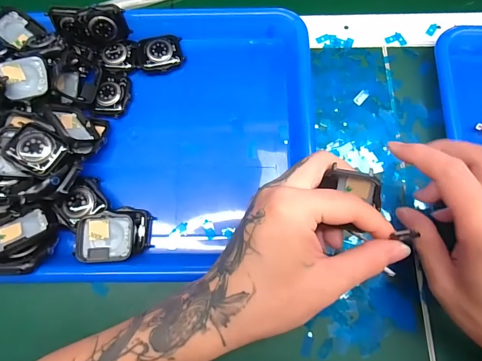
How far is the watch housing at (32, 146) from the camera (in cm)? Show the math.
Edges: (14, 134), (56, 165)
Actual size ≈ 4.3 cm
Size in the image = sqrt((56 - 14)^2 + (165 - 134)^2) = 52 px
Focal length ≈ 330 px
Depth = focal length * actual size / size in the image = 330 * 4.3 / 52 = 27.3 cm
